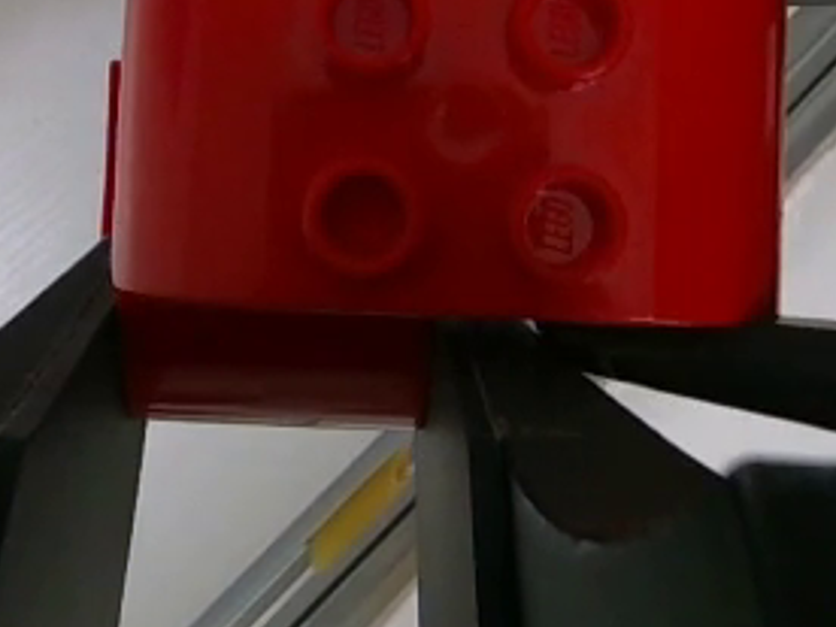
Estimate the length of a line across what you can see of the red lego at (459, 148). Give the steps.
Real size ≈ 6.1 cm
Opposite edges: (112, 138), (778, 158)
Apparent size = √((778 - 112)² + (158 - 138)²) = 666 px
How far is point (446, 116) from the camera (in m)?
0.098
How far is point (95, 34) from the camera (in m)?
0.264
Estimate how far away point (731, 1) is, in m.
0.103
